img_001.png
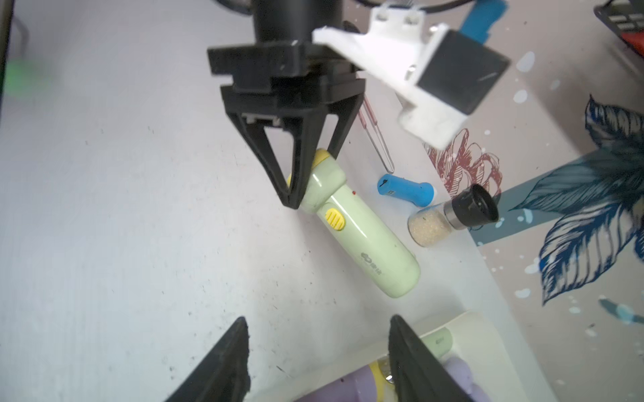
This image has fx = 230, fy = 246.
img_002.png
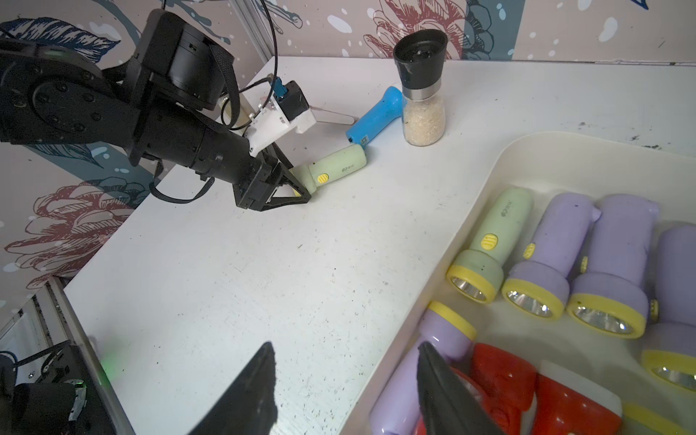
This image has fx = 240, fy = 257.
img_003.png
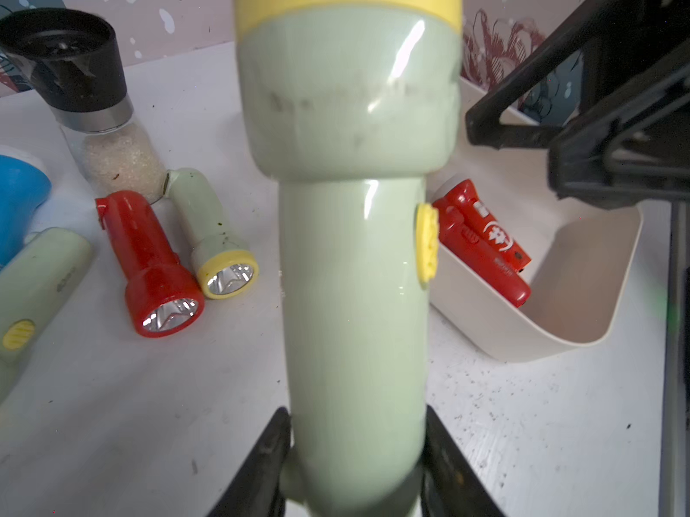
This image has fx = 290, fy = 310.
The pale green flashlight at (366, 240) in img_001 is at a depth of 16.6 centimetres.
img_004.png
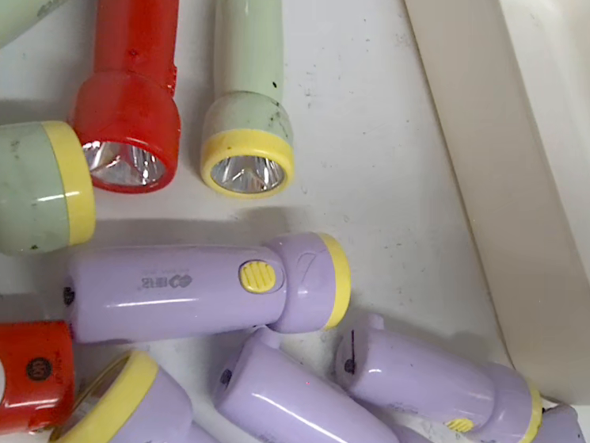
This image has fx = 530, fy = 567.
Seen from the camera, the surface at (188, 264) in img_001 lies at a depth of 24.3 centimetres.
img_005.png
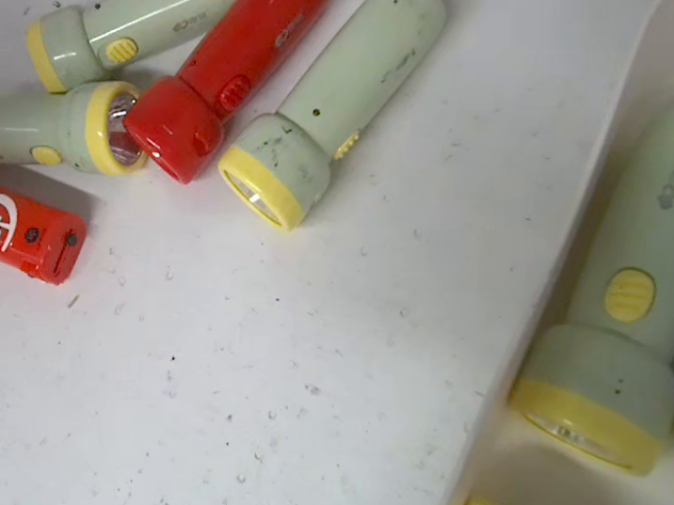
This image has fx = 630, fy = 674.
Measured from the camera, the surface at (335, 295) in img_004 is 24.5 centimetres away.
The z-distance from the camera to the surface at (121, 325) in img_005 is 30.9 centimetres.
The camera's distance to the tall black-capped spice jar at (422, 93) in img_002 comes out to 31.3 centimetres.
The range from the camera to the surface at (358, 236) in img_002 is 34.1 centimetres.
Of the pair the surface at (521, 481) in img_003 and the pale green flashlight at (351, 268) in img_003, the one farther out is the surface at (521, 481) in img_003.
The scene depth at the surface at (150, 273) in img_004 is 20.5 centimetres.
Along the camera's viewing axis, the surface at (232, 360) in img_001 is 7.6 centimetres out.
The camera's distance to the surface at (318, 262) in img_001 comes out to 31.6 centimetres.
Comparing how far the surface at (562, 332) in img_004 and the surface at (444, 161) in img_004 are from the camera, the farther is the surface at (444, 161) in img_004.
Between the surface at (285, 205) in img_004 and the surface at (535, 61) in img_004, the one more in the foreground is the surface at (285, 205) in img_004.
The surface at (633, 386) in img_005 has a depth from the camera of 22.0 centimetres.
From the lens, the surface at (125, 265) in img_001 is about 21.8 centimetres away.
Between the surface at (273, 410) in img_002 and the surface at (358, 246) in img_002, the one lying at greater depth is the surface at (358, 246) in img_002.
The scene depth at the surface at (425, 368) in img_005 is 27.8 centimetres.
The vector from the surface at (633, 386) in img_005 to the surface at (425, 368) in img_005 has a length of 8.1 centimetres.
